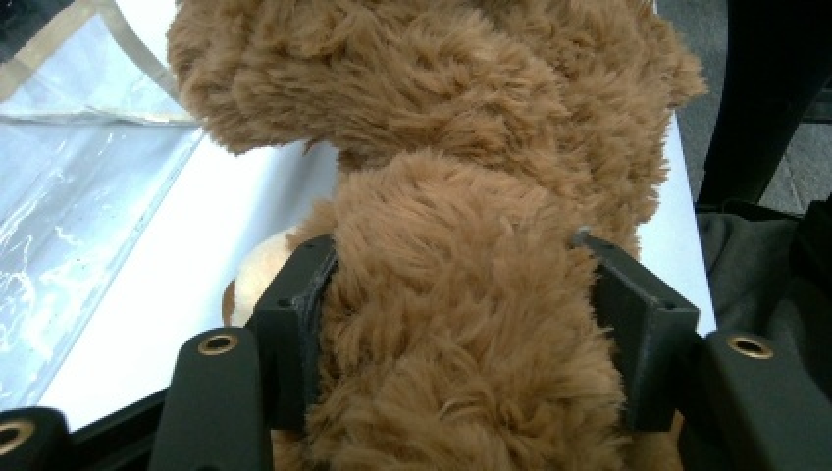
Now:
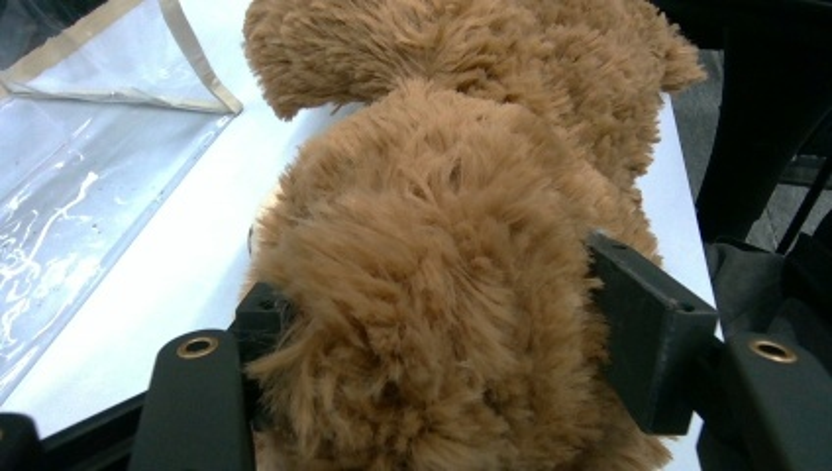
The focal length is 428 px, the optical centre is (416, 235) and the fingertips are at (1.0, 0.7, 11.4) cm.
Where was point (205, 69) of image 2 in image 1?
[169, 84]
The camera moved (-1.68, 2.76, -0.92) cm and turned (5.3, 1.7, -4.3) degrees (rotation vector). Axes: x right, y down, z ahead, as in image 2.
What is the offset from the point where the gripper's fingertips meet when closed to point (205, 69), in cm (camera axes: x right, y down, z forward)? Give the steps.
Match in image 1: (169, 84)
Lens distortion: small
Without the rotation = (169, 84) rotated by (-5.3, -1.7, 4.3) degrees = (170, 107)
Shift in y = 107 − 69 = 38 px
Pixels from centre = 107 − 235 = -128 px
Depth = (focal length × move down − pixels from centre × move ahead) ÷ shift = (428 × 2.76 − (-128) × (-0.92)) ÷ 38 = (1181.28 − 117.76) ÷ 38 = 1063.52 ÷ 38 = 28.0 cm
Right of the camera ≈ -13.9 cm
Down from the camera ≈ -11.0 cm
From the fingertips = (right, down, depth) − fingertips = (-13.9, -11.0, 28.0) − (1.0, 0.7, 11.4) = (-14.9, -11.7, 16.6) cm
Between the fingers? no
